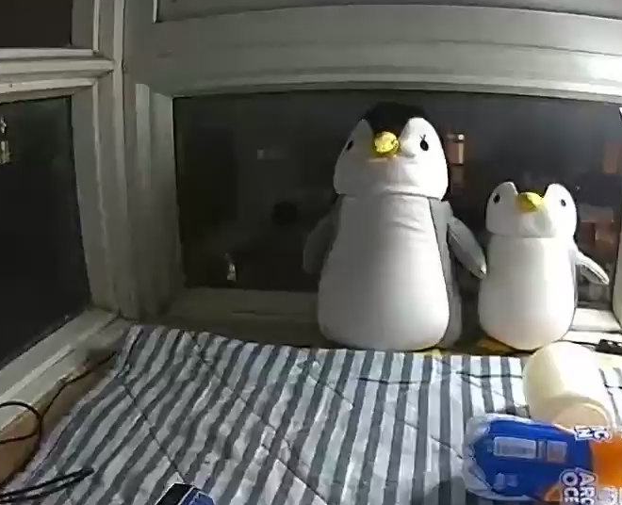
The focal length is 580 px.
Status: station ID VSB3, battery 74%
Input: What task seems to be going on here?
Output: Unclear, no action is visible
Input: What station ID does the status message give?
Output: VSB3
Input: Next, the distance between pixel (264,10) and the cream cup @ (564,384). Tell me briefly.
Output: Between pixel (264,10) and the cream cup @ (564,384), the distance is 57.6 cm.
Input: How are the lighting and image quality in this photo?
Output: The photo is a bit soft and grainy, with the scene indoors lit against dark windows.
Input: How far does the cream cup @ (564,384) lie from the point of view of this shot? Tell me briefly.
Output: The camera is separated from the cream cup @ (564,384) by 45.0 cm.
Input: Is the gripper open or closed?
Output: Can't tell, no gripper is clearly visible
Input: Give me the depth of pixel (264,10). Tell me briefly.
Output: The distance between the lens and pixel (264,10) is 71.2 cm.
